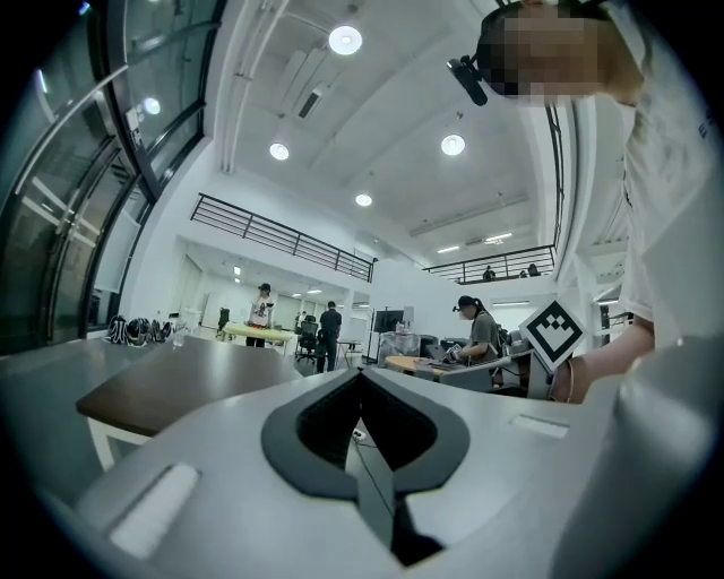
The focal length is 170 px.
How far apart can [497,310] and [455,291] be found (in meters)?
1.632

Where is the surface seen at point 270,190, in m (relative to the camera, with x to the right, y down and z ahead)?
(-2.813, -2.956, 4.458)

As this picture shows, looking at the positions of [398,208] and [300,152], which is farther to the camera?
[398,208]

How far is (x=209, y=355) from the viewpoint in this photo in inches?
28.08

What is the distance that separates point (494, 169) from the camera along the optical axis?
371.6 centimetres

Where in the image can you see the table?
(170, 385)

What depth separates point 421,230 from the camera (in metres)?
7.261

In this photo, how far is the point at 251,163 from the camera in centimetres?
380.5

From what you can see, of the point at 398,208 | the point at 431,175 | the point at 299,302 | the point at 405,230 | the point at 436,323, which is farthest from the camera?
the point at 299,302

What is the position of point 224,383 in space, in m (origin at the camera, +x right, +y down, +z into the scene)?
(-0.525, 0.370, 0.492)

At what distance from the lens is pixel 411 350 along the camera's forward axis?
2.881m

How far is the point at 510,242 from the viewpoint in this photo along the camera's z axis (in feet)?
21.351

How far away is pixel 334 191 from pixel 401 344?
5.546 meters

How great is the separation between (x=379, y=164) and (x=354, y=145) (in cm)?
96.6

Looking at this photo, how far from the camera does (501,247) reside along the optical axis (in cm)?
685.7

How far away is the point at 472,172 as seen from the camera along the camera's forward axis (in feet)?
13.503

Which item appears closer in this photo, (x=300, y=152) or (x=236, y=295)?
(x=300, y=152)

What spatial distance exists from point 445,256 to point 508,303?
5.227 metres
